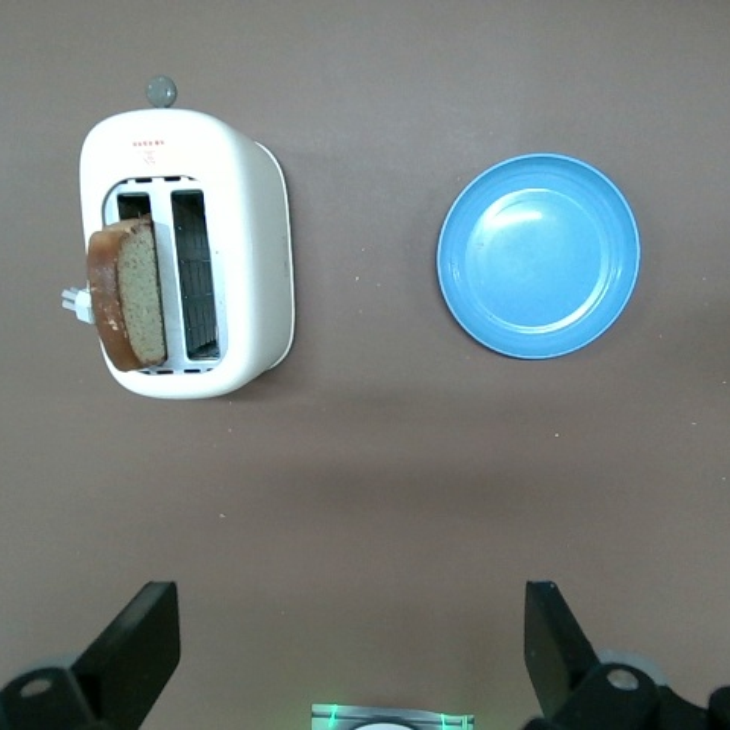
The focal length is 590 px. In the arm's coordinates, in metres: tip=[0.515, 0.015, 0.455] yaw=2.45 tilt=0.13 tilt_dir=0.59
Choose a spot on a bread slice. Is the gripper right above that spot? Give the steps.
Bread slice: pixel (123, 274)
Going straight down, the gripper lands at: (397, 336)
Gap right in the image ≈ -0.177 m
Gap up in the image ≈ 0.078 m
Image right, in the arm's axes = (cos(yaw), sin(yaw)) = (cos(2.45), sin(2.45)) = (-0.770, 0.638)
Image up, in the arm's axes = (-sin(yaw), cos(yaw)) = (-0.638, -0.770)
Move = gap right × image right + gap up × image up = -0.177 × (-0.770, 0.638) + 0.078 × (-0.638, -0.770) = (0.087, -0.173) m
New position = tip + move = (0.515, 0.015) + (0.087, -0.173) = (0.602, -0.158) m
Distance to move = √(0.087² + (-0.173)²) = 0.194 m
Lined up (within 0.02 m)? 0.194 ≥ 0.02, so no
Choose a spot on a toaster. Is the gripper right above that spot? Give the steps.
Toaster: pixel (171, 166)
Going straight down, the gripper lands at: (397, 336)
Gap right in the image ≈ -0.161 m
Gap up in the image ≈ 0.154 m
Image right, in the arm's axes = (cos(yaw), sin(yaw)) = (cos(2.45), sin(2.45)) = (-0.770, 0.638)
Image up, in the arm's axes = (-sin(yaw), cos(yaw)) = (-0.638, -0.770)
Move = gap right × image right + gap up × image up = -0.161 × (-0.770, 0.638) + 0.154 × (-0.638, -0.770) = (0.026, -0.221) m
New position = tip + move = (0.515, 0.015) + (0.026, -0.221) = (0.541, -0.206) m
Distance to move = √(0.026² + (-0.221)²) = 0.223 m
Lined up (within 0.02 m)? 0.223 ≥ 0.02, so no
